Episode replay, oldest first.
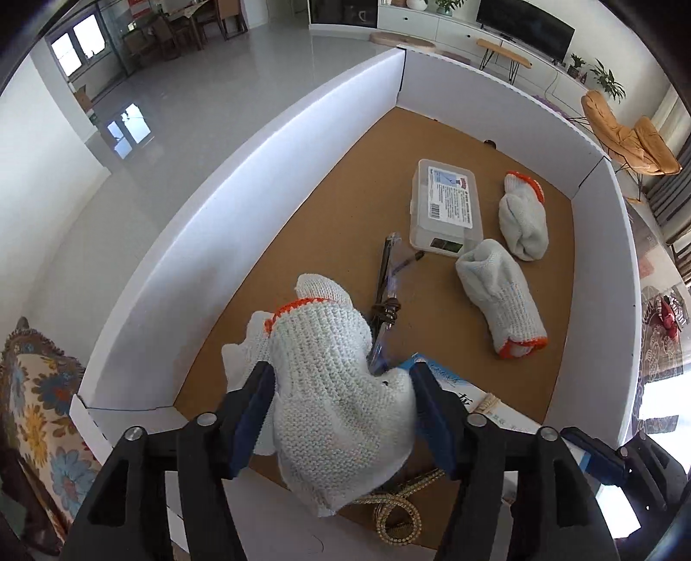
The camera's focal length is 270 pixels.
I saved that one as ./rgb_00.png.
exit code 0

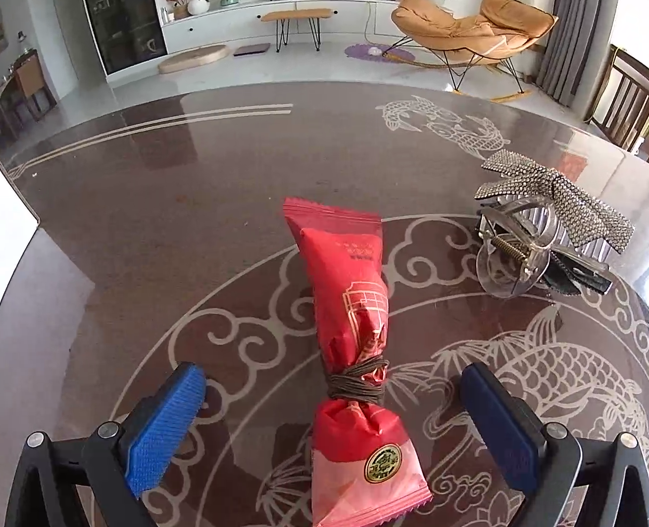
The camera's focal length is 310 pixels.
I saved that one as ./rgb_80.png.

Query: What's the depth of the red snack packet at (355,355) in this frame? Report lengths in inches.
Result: Around 3.5 inches.
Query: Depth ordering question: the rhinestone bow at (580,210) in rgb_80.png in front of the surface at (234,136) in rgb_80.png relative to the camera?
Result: Yes.
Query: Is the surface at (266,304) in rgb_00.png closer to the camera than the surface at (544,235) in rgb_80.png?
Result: No.
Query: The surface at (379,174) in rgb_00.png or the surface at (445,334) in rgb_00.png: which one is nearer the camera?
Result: The surface at (445,334) in rgb_00.png.
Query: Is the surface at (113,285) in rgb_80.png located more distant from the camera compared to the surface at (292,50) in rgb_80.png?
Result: No.
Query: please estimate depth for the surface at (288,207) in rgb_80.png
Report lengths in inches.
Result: Around 4.5 inches.
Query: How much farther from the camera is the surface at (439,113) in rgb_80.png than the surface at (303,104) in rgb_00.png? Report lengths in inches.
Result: 3.3 inches.
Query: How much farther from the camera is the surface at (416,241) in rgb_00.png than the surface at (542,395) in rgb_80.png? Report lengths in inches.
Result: 4.2 inches.
